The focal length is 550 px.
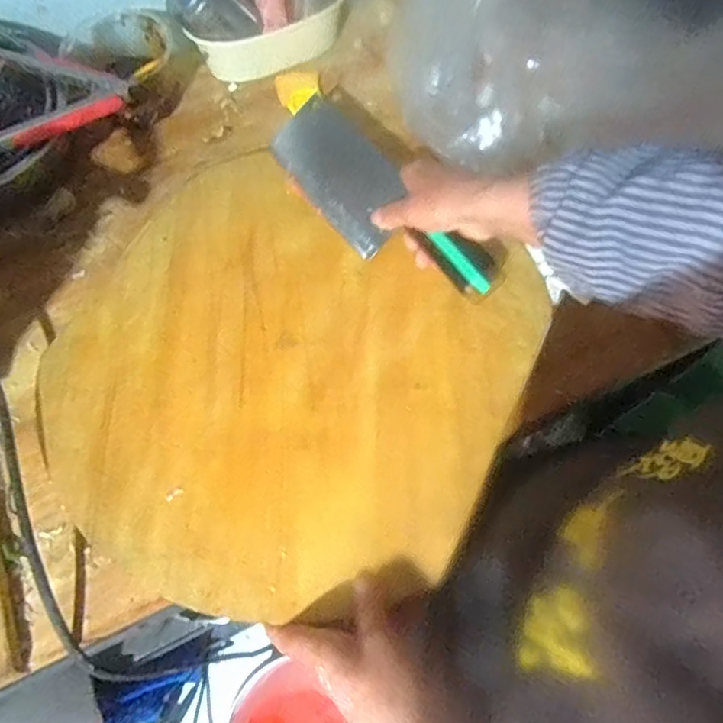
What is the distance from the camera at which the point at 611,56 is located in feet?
1.60

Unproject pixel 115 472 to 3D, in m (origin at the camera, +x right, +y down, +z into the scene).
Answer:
(-0.183, 0.082, 0.406)

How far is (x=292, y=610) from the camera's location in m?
0.36

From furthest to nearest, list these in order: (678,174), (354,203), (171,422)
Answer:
(354,203), (171,422), (678,174)

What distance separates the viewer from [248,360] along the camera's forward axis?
0.45 metres

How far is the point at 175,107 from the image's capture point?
0.56 meters

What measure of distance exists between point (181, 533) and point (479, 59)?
49.0cm

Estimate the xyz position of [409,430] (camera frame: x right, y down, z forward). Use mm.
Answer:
(37, 53, 420)

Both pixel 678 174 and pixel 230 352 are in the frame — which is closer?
pixel 678 174

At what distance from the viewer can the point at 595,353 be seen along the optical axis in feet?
1.50

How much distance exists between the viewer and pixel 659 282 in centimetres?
33.6

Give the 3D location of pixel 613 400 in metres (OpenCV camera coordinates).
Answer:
(0.208, 0.032, 0.452)

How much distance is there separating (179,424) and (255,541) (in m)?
0.11

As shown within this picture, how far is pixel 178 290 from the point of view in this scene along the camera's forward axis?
47.3 centimetres

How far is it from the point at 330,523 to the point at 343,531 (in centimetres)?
1.1

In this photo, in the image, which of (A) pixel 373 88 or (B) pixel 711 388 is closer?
(B) pixel 711 388

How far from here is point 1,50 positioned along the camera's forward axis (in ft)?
1.56

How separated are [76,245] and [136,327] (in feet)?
0.40

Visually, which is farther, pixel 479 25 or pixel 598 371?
pixel 479 25

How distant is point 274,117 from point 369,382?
1.021 ft

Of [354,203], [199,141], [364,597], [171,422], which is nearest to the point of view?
[364,597]

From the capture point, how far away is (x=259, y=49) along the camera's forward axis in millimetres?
548

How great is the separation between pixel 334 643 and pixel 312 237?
32.9 cm
